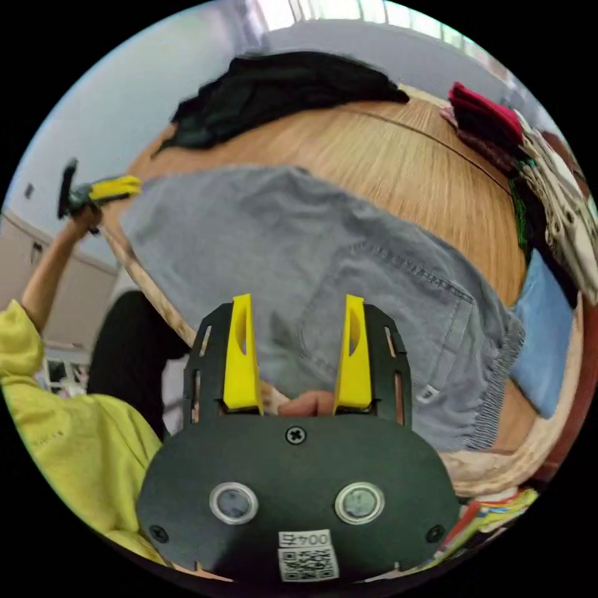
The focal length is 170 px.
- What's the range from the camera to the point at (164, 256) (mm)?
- roughly 291 millimetres
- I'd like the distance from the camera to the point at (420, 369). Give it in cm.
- roughly 17.5 centimetres
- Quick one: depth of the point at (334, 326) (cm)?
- roughly 21.8 centimetres
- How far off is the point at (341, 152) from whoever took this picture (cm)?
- roughly 27.9 centimetres
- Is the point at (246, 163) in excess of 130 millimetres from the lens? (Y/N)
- Y
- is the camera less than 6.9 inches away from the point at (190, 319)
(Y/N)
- N
